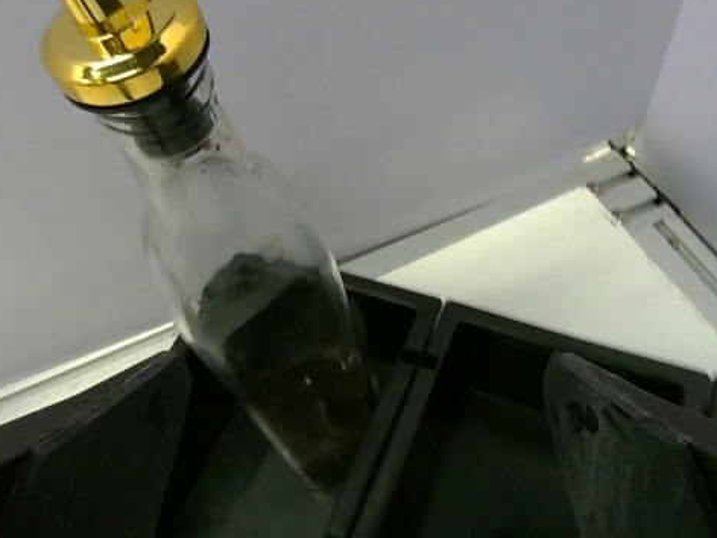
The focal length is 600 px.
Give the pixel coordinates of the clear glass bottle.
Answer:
(262,300)

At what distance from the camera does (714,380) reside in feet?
0.827

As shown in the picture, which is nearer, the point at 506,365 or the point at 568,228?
the point at 506,365

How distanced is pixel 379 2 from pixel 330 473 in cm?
23.3

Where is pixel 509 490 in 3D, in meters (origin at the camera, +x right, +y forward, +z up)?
(0.079, 0.310, -0.116)

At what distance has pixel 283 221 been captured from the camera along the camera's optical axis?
0.182 m

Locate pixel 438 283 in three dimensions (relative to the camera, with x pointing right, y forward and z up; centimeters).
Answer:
(5.2, 39.1, -1.0)

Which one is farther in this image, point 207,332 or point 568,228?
point 568,228

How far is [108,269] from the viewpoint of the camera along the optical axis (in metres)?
0.349

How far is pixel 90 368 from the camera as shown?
400 millimetres

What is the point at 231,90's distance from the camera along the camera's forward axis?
0.294 m

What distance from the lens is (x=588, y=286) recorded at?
0.374 meters

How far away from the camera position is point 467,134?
383 mm

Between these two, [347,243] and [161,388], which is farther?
[347,243]

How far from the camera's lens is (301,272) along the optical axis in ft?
0.621

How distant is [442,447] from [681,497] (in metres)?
0.254

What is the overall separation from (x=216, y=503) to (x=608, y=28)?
0.357 meters

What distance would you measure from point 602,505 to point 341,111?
0.863ft
